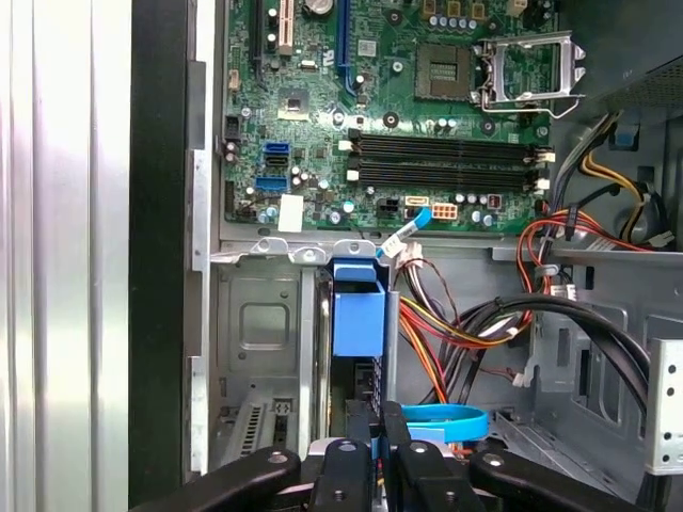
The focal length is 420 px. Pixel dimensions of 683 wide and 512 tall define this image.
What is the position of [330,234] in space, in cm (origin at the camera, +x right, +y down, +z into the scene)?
(-0.8, -2.0, 31.2)

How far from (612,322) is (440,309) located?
0.348ft

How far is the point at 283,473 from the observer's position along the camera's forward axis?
4.00 inches

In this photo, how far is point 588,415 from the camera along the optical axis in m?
0.272

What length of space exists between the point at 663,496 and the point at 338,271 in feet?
0.635

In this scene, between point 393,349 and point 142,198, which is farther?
point 393,349

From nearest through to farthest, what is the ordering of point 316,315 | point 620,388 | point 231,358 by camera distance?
point 316,315
point 620,388
point 231,358

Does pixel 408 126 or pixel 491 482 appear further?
pixel 408 126

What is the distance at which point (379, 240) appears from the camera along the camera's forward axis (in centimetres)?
31.8

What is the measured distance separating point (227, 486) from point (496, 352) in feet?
0.959

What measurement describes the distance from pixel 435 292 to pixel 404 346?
0.048m

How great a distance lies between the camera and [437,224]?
0.316 metres

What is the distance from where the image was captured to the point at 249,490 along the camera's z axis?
9.3 cm

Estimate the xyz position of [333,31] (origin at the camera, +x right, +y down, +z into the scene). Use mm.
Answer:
(-6, -166, 302)

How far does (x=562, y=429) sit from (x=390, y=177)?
0.718ft

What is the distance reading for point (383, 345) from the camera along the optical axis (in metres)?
0.184

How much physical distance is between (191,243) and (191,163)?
1.14 inches

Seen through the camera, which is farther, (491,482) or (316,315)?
(316,315)

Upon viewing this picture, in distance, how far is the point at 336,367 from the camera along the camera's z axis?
0.176 m

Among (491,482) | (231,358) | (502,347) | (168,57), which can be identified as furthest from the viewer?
(502,347)

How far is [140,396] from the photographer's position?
149 millimetres

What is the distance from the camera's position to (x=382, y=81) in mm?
307

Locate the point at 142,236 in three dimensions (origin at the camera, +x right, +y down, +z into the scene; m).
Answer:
(-0.069, -0.009, 0.147)
